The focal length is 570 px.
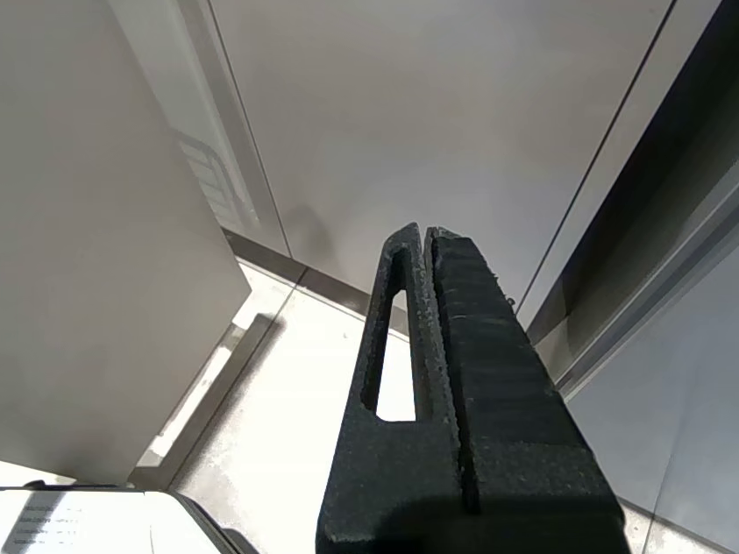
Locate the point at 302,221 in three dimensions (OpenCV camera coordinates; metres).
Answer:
(-0.086, -0.072, 0.732)

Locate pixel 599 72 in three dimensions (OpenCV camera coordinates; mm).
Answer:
(138, -123, 332)

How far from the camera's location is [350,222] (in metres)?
0.664

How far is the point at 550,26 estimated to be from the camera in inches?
12.80

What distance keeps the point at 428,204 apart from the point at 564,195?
0.488ft

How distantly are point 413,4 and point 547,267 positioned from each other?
268mm

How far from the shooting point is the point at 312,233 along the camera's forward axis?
2.459 feet

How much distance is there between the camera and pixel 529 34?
33.7 cm

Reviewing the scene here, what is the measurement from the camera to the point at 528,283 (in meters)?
0.562

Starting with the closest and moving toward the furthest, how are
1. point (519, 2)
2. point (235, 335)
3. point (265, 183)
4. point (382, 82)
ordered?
point (519, 2) < point (382, 82) < point (265, 183) < point (235, 335)

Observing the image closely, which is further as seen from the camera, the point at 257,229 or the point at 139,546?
the point at 257,229

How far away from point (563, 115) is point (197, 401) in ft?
2.344

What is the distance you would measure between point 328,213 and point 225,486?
44.3 centimetres

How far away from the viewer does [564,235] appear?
0.472 meters

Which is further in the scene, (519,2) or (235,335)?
(235,335)

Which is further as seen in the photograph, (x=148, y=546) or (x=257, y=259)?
(x=257, y=259)

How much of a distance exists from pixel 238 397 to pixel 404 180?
504mm

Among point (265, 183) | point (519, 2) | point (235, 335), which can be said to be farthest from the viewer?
point (235, 335)

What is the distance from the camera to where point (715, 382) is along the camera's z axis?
39.0 centimetres

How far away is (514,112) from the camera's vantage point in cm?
39.4

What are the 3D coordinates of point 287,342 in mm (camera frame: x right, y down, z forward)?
(-132, 105, 912)

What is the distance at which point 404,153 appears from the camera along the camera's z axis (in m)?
0.503

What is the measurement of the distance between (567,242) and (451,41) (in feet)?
0.657
